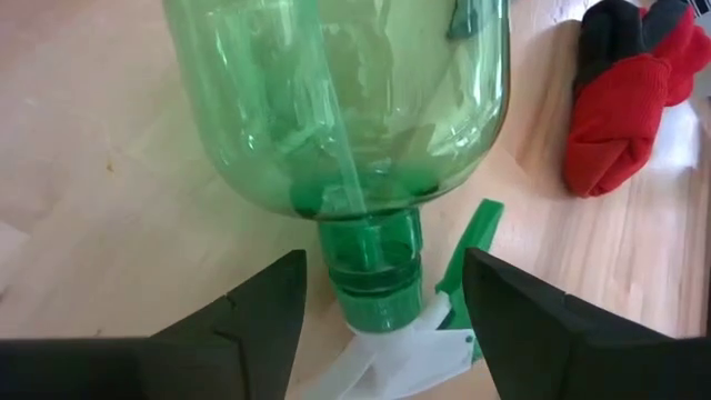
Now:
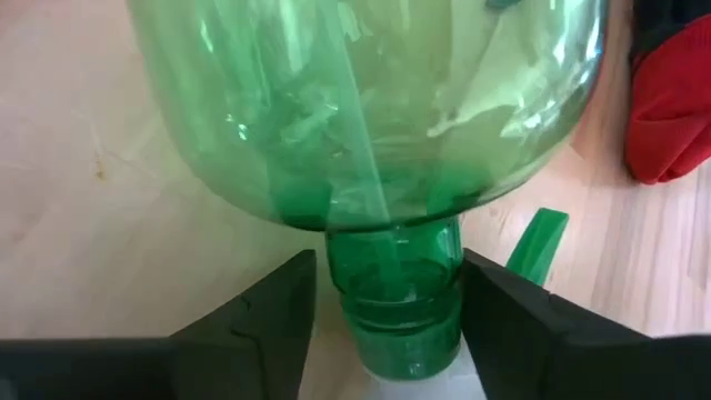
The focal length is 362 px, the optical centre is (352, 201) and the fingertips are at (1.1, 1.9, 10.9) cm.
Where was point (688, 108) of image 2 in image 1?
[610, 134]
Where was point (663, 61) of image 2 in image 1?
[595, 93]
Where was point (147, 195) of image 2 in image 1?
[148, 186]
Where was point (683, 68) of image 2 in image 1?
[609, 100]
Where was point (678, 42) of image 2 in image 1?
[607, 78]
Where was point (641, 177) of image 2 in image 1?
[576, 191]
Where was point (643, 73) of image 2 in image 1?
[581, 101]
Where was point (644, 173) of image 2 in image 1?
[579, 188]
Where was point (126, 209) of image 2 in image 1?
[129, 198]
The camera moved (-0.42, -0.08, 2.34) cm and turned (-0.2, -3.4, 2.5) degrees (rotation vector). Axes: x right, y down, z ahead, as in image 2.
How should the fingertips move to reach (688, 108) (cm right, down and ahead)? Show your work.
Same point in image 1: (610, 134)
Lens distortion: small
Without the rotation = (610, 134) rotated by (0.2, 3.4, -2.5) degrees = (641, 117)
Shift in x = 641 - 688 = -47 px
Pixels from centre = 641 - 352 = 289 px
Depth = (focal length × move right - pixels from centre × move ahead) / shift = (362 × (-0.42) - 289 × 2.34) / (-47) = (-152.04 - 676.26) / (-47) = -828.3 / (-47) = 17.6 cm
Right of the camera ≈ 16.6 cm
Down from the camera ≈ -4.6 cm
Offset = (right, down, depth) - fingertips = (16.6, -4.6, 17.6) - (1.1, 1.9, 10.9) = (15.5, -6.5, 6.7) cm
Would the fingertips close on that exact spot? no
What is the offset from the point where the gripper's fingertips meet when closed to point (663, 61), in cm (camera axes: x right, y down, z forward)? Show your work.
Same point in image 1: (595, 93)
Lens distortion: small
Without the rotation = (595, 93) rotated by (0.2, 3.4, -2.5) degrees = (622, 75)
Shift in x = 622 - 663 = -41 px
Pixels from centre = 622 - 352 = 270 px
Depth = (focal length × move right - pixels from centre × move ahead) / shift = (362 × (-0.42) - 270 × 2.34) / (-41) = (-152.04 - 631.8) / (-41) = -783.84 / (-41) = 19.1 cm
Right of the camera ≈ 16.7 cm
Down from the camera ≈ -7.5 cm
Offset = (right, down, depth) - fingertips = (16.7, -7.5, 19.1) - (1.1, 1.9, 10.9) = (15.6, -9.4, 8.2) cm
Would the fingertips close on that exact spot? no
